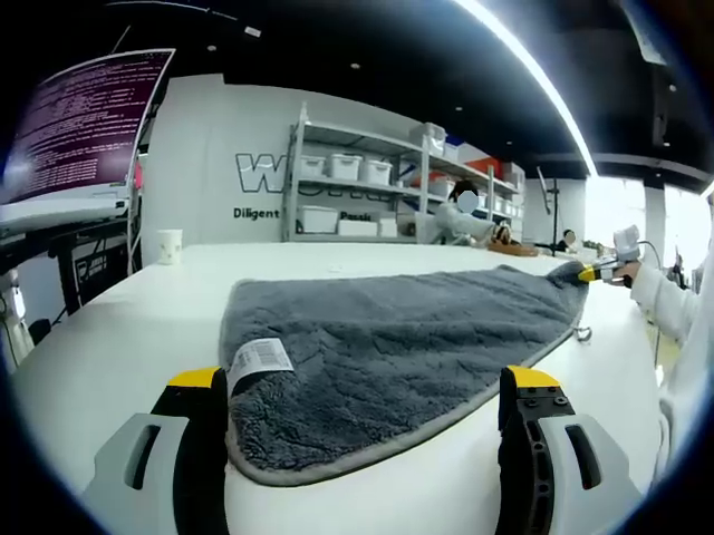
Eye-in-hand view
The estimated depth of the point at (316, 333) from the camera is 0.19 m.
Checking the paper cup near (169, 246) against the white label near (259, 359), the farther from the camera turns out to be the paper cup.
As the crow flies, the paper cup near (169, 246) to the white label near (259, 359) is 0.51 m.
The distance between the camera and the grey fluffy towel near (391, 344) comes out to 0.19 m.
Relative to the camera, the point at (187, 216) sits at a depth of 2.00 m.
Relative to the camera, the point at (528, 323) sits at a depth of 0.24 m.
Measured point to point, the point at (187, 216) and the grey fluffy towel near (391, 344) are 2.68 m apart.
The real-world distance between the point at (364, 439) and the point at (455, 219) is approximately 1.78 m.
